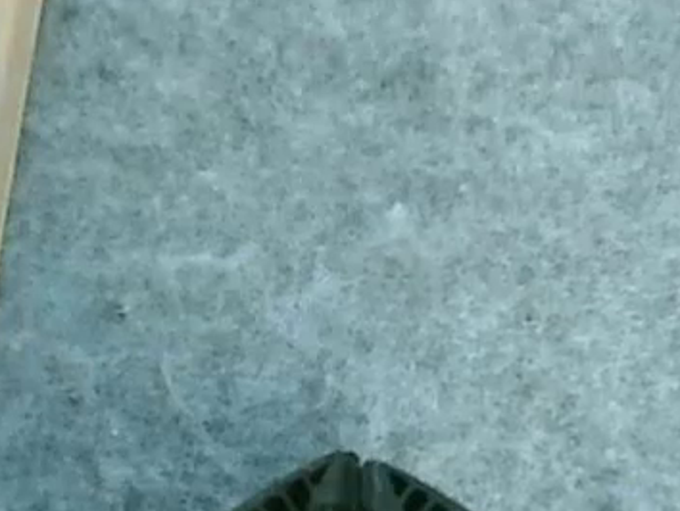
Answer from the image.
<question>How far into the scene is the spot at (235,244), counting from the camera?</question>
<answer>Approximately 15.5 centimeters.</answer>
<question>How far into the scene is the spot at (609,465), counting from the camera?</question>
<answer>Approximately 14.0 centimeters.</answer>
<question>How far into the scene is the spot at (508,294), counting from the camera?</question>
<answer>Approximately 15.0 centimeters.</answer>
